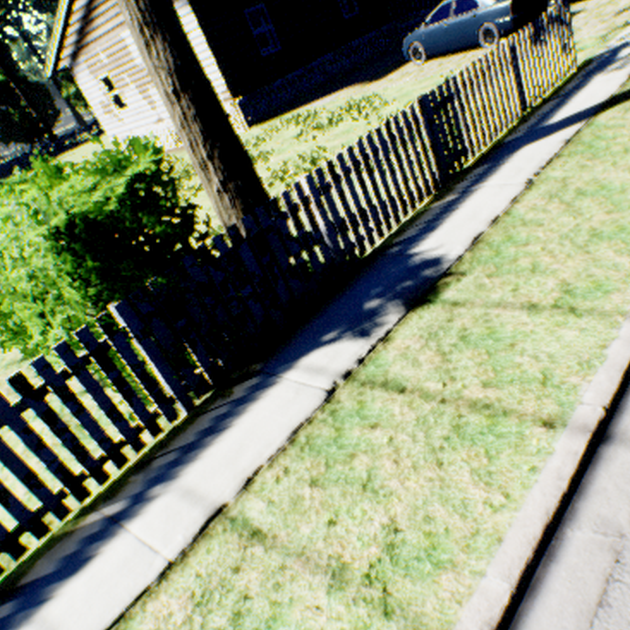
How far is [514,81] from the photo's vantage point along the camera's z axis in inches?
354

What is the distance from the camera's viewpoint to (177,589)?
11.6ft

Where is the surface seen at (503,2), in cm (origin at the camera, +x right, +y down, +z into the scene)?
(533, -868, 1514)

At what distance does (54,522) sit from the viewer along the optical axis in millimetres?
4870

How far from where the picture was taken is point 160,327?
5.16 m

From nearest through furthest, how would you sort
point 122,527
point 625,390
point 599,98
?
point 625,390 < point 122,527 < point 599,98

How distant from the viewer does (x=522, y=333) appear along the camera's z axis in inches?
167

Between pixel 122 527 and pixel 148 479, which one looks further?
pixel 148 479

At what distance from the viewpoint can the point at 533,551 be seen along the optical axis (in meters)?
2.74

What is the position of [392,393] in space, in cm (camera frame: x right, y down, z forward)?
(63, 63, 429)

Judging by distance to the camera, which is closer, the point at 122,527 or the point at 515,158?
the point at 122,527

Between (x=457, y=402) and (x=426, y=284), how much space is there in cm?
193

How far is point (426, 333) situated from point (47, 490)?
3.38m

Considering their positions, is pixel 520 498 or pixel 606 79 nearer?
pixel 520 498

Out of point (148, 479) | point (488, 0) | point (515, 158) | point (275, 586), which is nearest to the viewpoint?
point (275, 586)

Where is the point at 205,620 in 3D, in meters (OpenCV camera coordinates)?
(-0.63, 1.79, 3.23)

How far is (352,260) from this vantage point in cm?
676

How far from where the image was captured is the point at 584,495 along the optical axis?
299 cm

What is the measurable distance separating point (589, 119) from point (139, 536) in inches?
309

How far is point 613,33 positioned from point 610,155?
7379 mm

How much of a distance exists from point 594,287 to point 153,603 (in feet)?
13.1

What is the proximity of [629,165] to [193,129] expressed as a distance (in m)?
5.28

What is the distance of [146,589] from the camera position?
3643 millimetres
